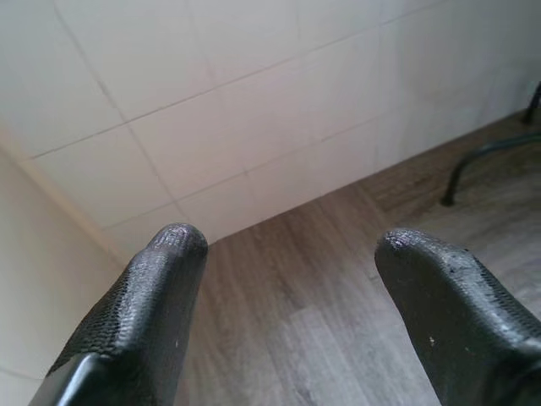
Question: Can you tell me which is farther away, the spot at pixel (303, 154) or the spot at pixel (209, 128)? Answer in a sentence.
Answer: The spot at pixel (303, 154) is further.

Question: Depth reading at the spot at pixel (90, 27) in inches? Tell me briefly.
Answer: About 21.1 inches from the camera.

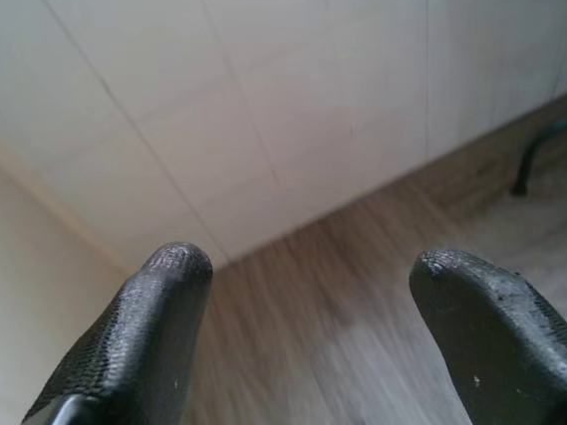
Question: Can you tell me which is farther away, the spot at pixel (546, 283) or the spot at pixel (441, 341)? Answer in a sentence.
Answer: The spot at pixel (546, 283) is further.

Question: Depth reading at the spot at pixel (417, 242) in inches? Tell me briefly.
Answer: About 35.1 inches from the camera.

